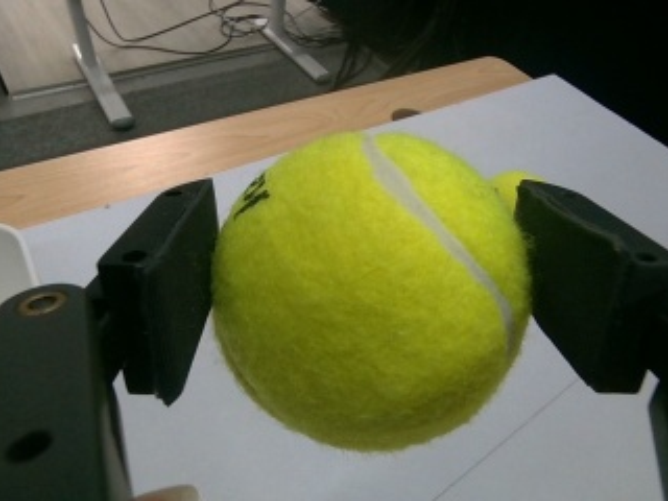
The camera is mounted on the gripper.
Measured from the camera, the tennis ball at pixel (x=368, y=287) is 6 centimeters away.
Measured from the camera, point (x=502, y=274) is 7 centimeters away.
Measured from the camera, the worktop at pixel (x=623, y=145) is 54 centimeters away.
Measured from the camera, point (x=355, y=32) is 203 centimeters away.
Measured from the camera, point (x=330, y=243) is 7 centimeters away.
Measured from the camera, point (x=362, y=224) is 7 centimeters away.
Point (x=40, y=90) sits 156 centimeters from the camera.
